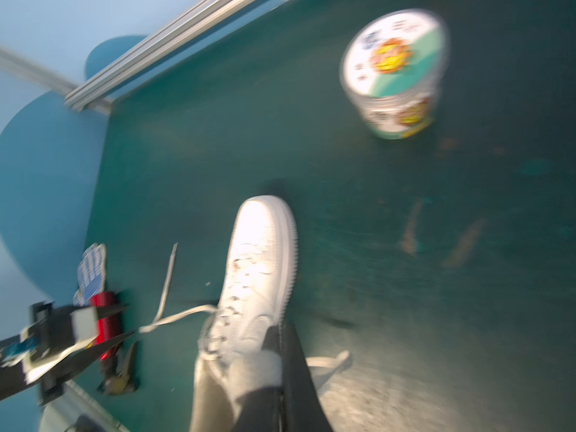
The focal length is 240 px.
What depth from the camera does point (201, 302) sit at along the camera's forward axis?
40.4 cm

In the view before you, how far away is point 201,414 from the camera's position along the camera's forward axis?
26.2 centimetres

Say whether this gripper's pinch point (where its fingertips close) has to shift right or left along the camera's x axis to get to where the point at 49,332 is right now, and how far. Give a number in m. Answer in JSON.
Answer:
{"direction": "left", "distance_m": 0.231}

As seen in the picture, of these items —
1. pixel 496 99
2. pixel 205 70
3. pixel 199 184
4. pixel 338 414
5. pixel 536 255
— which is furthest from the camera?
pixel 205 70

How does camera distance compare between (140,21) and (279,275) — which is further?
(140,21)

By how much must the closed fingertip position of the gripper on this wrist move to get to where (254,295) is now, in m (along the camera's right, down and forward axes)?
(-0.032, 0.038, 0.176)

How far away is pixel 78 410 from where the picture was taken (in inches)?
21.44

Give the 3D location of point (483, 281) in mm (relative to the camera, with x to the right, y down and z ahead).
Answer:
(177, 55, 235)

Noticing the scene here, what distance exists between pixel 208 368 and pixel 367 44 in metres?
0.33

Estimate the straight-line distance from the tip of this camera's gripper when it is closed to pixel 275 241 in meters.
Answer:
0.20

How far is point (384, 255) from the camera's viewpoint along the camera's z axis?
277mm

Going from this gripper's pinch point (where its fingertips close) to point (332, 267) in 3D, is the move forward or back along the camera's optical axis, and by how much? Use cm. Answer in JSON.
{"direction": "forward", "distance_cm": 20.6}

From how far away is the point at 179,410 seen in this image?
0.40 metres

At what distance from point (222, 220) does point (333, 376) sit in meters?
0.26

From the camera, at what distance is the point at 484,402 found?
0.23m

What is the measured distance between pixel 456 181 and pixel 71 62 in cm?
85.8

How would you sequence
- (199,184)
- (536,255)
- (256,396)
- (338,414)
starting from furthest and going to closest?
(199,184), (338,414), (536,255), (256,396)

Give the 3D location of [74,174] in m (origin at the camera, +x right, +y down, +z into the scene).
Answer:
(-0.620, -0.113, 0.666)

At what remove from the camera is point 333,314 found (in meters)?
0.30

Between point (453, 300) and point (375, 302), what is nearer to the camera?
point (453, 300)

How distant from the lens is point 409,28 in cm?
20.7

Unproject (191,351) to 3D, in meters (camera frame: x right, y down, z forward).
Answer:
(-0.156, 0.203, 0.400)

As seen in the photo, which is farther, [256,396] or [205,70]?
[205,70]

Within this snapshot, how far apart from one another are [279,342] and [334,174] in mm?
258

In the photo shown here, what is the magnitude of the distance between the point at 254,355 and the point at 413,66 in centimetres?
23.4

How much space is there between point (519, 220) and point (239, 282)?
27.2 centimetres

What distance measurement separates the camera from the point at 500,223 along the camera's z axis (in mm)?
233
